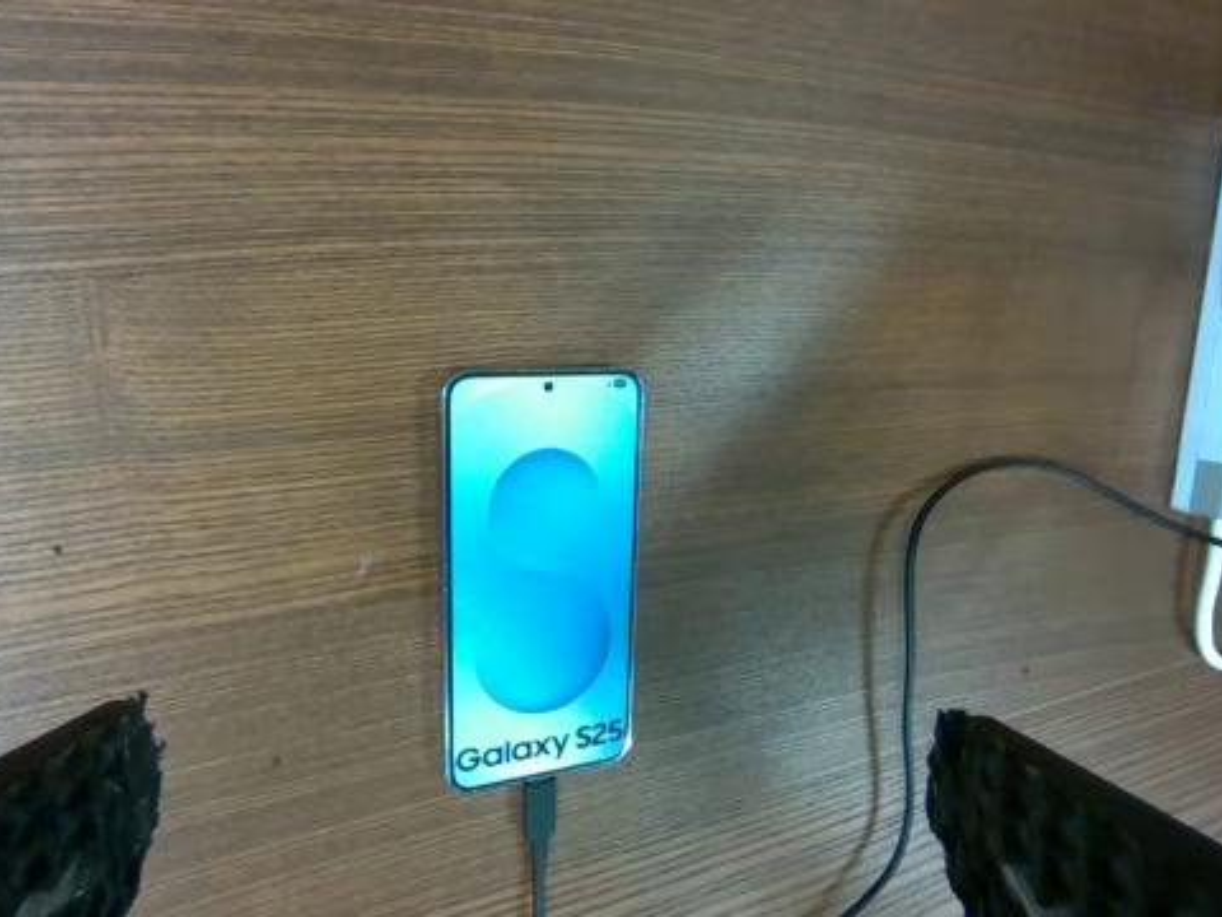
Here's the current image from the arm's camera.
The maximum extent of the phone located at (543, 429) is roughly 5.6 in.
